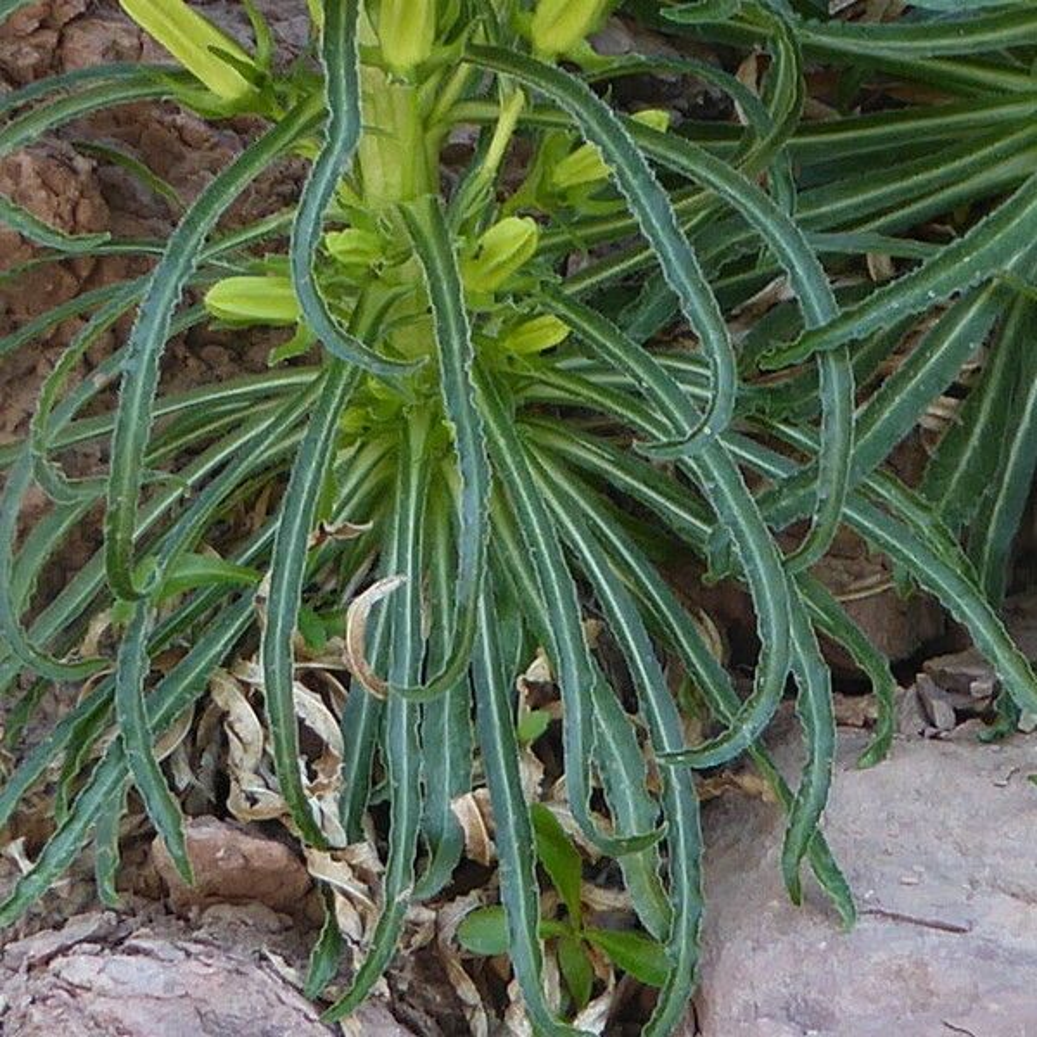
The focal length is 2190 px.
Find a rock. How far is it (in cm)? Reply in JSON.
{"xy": [234, 870], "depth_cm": 61.3}
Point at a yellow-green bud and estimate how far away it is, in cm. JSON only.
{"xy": [591, 158], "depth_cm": 58.5}
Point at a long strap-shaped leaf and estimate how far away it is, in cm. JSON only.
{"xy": [398, 718], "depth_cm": 57.4}
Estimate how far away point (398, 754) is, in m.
0.571
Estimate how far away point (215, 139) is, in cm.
68.9
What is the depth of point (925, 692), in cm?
66.5
